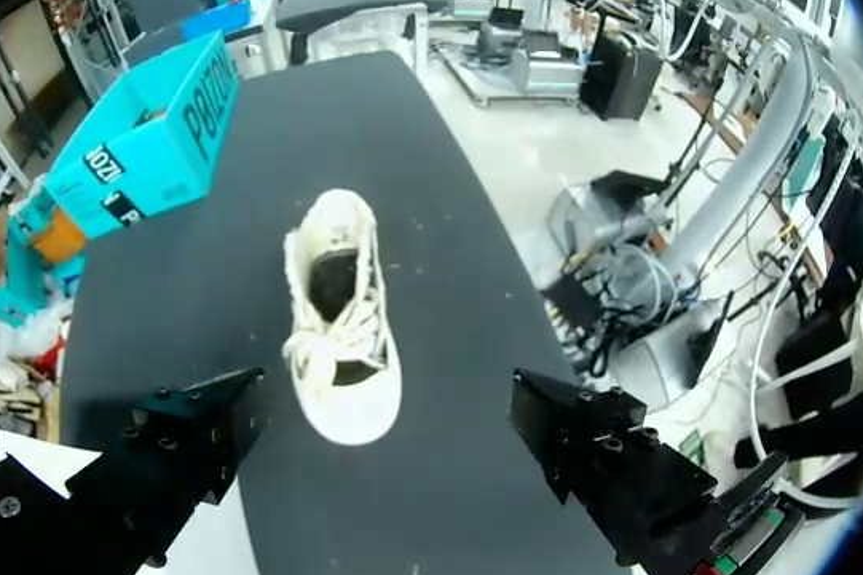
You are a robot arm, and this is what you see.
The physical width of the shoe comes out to 0.079 metres.
